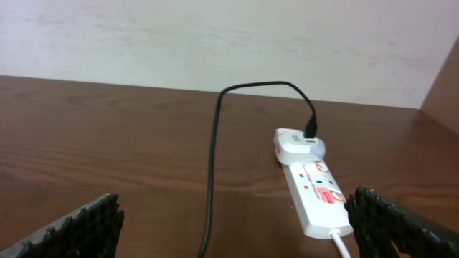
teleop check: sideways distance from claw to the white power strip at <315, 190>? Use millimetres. 114 millimetres right
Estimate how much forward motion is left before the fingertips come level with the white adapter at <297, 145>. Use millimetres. 222 millimetres
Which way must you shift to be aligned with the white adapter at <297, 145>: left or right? right
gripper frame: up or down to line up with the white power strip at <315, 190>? down
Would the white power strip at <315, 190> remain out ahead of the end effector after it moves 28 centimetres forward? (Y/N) N
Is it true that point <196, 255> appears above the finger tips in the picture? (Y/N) N
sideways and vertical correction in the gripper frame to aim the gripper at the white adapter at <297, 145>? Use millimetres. 100 millimetres right, 91 millimetres down
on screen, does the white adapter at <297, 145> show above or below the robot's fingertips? above
